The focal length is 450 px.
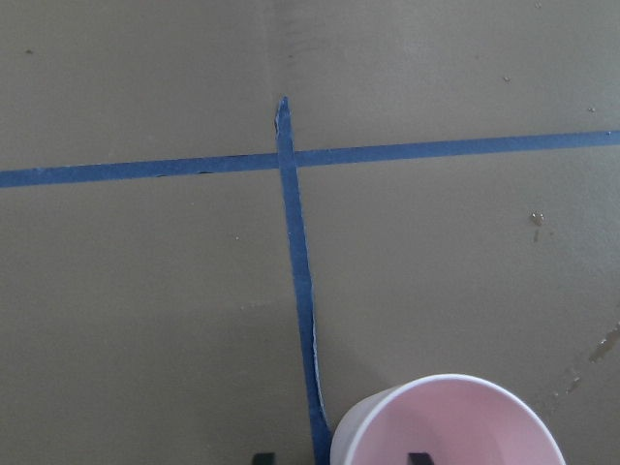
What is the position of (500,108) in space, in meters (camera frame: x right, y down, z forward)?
(0.122, -0.081, 0.289)

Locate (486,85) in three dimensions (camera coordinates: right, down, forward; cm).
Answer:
(11.5, -9.7, 29.3)

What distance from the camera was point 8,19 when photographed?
0.890 ft

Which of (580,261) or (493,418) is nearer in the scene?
(493,418)

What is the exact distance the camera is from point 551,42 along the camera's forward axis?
12.18 inches

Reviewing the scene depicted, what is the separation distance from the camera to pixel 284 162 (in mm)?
262

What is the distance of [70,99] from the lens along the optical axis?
0.260 m

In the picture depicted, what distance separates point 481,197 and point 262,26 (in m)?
0.174

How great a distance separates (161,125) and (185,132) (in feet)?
0.047

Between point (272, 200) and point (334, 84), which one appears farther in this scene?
point (334, 84)

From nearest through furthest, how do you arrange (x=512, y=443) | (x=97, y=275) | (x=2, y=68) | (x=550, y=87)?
(x=512, y=443) < (x=97, y=275) < (x=2, y=68) < (x=550, y=87)

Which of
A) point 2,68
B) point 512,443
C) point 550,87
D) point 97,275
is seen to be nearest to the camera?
point 512,443

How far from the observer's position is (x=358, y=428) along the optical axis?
0.634 feet

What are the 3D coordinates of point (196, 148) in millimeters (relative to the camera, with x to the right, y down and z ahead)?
(-66, -50, 259)

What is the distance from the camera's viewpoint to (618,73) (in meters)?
0.308

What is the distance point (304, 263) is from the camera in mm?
246

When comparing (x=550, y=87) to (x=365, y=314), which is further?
(x=550, y=87)

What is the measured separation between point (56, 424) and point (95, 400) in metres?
0.020

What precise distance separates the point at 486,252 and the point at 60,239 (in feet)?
0.768

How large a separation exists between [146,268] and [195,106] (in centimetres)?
10.0

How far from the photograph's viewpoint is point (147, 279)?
235 mm

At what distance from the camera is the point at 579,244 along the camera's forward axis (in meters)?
0.267

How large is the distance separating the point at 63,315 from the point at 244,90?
0.525 feet
